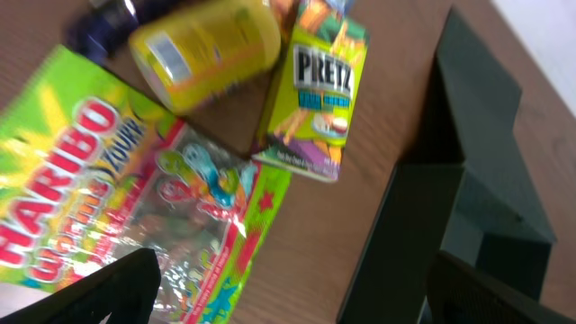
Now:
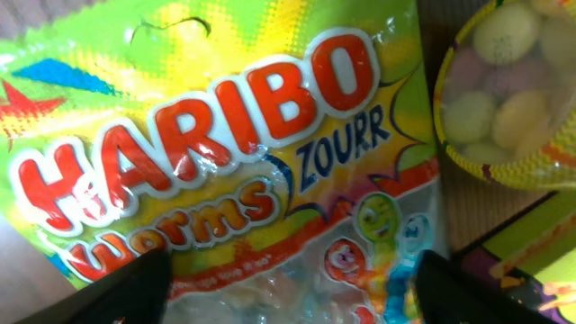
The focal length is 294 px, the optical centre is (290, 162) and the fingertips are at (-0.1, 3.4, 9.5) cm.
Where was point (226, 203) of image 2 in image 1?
[84, 198]
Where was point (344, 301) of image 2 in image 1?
[192, 208]
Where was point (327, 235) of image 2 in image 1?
[151, 183]
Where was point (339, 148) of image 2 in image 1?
[123, 146]
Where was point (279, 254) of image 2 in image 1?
[129, 204]
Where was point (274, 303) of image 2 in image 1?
[155, 230]
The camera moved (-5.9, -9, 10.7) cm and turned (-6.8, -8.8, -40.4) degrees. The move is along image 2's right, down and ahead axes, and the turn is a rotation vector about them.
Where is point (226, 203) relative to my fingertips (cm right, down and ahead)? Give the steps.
Same point in image 1: (84, 198)
Lens distortion: small
Without the rotation = (84, 198) rotated by (6.8, 8.8, 40.4) degrees = (174, 46)
Disparity in y = 46 - 203 = -157 px
Pixels from centre = 46 - 162 = -116 px
Depth = (focal length * move down - pixels from centre * move ahead) / disparity = (294 * (-9) - (-116) * 10.7) / (-157) = (-2646 - (-1241.2)) / (-157) = -1404.8 / (-157) = 8.9 cm
Right of the camera = (x - centre x) * depth / focal length = (226 - 290) * 8.9 / 294 = -1.9 cm
Down from the camera = (y - centre y) * depth / focal length = (203 - 162) * 8.9 / 294 = 1.2 cm
Offset = (right, down, depth) - fingertips = (-1.9, 1.2, 8.9) - (-0.1, 3.4, 9.5) = (-1.8, -2.2, -0.6) cm
Would closing now pinch that exact spot? no
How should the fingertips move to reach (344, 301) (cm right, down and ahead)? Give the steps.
Same point in image 1: (192, 208)
Lens distortion: small
Without the rotation = (192, 208) rotated by (6.8, 8.8, 40.4) degrees = (242, 118)
Disparity in y = 118 - 301 = -183 px
Pixels from centre = 118 - 162 = -44 px
Depth = (focal length * move down - pixels from centre * move ahead) / disparity = (294 * (-9) - (-44) * 10.7) / (-183) = (-2646 - (-470.8)) / (-183) = -2175.2 / (-183) = 11.9 cm
Right of the camera = (x - centre x) * depth / focal length = (344 - 290) * 11.9 / 294 = 2.2 cm
Down from the camera = (y - centre y) * depth / focal length = (301 - 162) * 11.9 / 294 = 5.6 cm
Offset = (right, down, depth) - fingertips = (2.2, 5.6, 11.9) - (-0.1, 3.4, 9.5) = (2.3, 2.2, 2.4) cm
Would closing now pinch that exact spot? no
